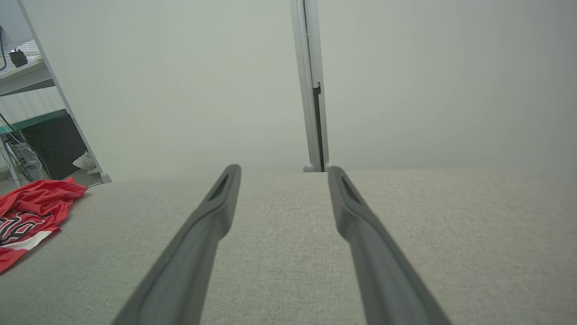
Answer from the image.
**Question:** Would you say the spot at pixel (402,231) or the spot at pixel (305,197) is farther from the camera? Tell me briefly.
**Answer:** Farther: the spot at pixel (305,197)

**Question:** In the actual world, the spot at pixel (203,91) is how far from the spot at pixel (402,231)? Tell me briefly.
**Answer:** Looks like 26.9 in.

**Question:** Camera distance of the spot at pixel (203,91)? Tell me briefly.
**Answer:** The spot at pixel (203,91) sits about 27.9 in away.

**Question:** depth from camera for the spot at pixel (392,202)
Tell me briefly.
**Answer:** 12.3 in or so.

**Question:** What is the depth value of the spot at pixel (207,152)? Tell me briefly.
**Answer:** The depth is 32.1 in.

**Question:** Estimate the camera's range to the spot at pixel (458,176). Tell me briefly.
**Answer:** It's 14.2 in away.

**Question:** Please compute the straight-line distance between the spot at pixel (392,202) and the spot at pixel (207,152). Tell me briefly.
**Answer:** Straight line: 26.7 in.

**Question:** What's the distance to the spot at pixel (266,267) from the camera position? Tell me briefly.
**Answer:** It's roughly 9.4 in from the lens.

